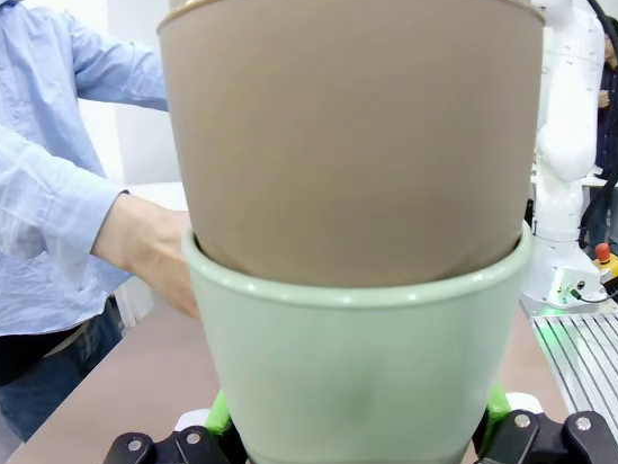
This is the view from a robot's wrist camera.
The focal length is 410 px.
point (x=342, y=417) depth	69 mm
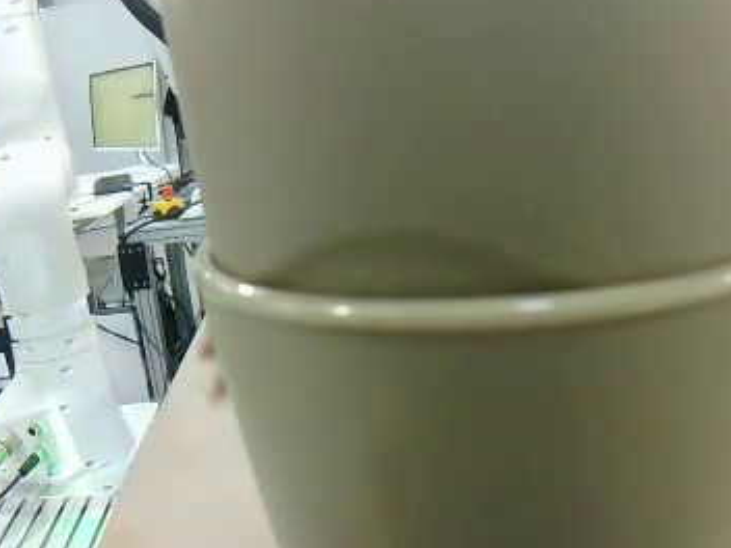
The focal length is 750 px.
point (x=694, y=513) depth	69 mm
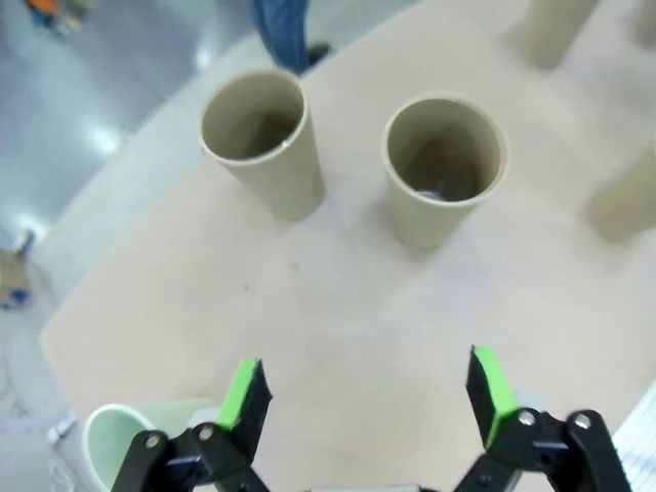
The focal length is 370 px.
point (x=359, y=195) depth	410 mm
